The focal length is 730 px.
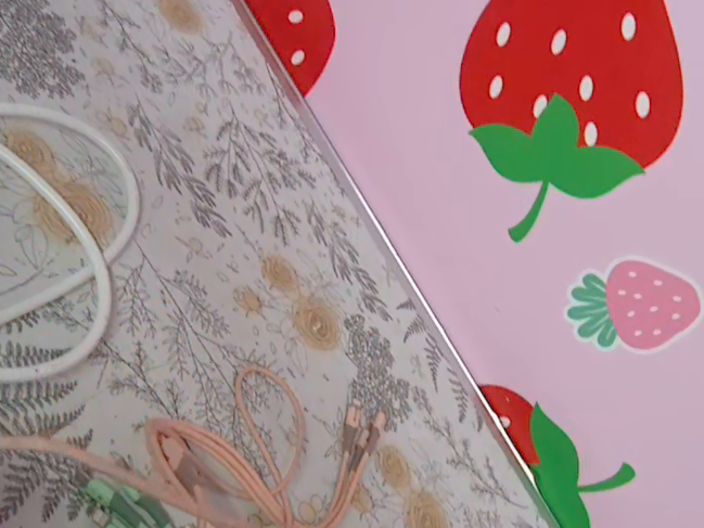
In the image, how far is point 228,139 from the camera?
1.809ft

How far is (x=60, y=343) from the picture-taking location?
15.39 inches

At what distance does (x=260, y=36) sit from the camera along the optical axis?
0.680m

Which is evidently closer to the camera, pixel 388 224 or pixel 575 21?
pixel 575 21

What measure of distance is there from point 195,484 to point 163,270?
125mm

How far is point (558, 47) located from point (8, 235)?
384 mm

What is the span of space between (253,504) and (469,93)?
0.337m

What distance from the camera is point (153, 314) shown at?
435mm

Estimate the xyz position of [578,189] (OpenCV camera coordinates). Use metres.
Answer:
(0.171, -0.053, 0.542)

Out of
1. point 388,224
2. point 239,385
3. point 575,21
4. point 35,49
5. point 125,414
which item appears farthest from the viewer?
point 388,224

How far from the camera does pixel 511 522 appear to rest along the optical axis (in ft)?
1.775

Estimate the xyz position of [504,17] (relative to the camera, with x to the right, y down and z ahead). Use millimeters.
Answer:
(117, -174, 549)

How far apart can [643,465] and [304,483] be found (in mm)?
280

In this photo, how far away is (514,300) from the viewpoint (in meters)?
0.591

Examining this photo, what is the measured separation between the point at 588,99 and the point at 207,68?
29.0 cm

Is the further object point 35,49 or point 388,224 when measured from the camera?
point 388,224

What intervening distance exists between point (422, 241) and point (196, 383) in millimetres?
263

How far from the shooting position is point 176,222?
482mm

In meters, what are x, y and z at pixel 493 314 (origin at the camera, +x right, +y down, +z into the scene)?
(0.119, 0.040, 0.604)

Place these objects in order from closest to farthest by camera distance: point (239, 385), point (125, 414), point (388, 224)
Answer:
1. point (125, 414)
2. point (239, 385)
3. point (388, 224)

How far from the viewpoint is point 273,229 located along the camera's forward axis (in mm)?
536

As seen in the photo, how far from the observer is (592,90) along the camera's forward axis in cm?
52.2
